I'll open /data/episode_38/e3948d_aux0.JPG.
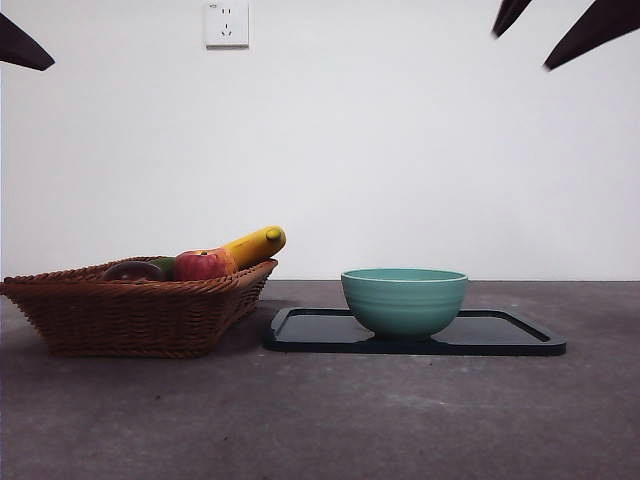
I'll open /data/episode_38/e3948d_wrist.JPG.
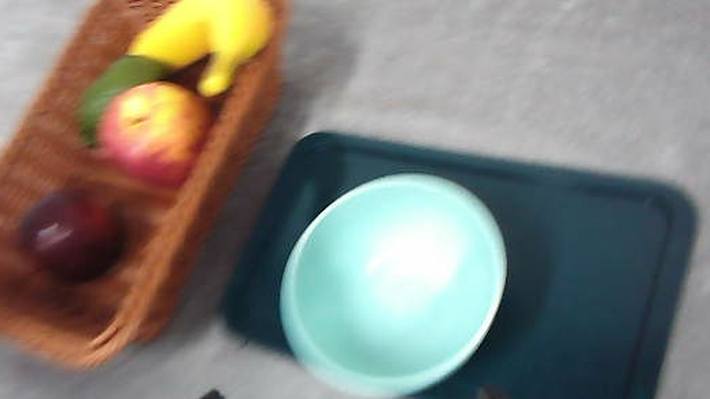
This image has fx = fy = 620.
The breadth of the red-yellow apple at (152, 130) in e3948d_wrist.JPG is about 0.070 m.
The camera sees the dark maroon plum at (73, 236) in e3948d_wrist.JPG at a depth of 0.425 m.
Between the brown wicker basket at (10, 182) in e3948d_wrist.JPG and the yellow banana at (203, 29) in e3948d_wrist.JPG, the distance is 0.192 m.
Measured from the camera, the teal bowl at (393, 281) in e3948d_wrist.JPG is 0.388 m away.
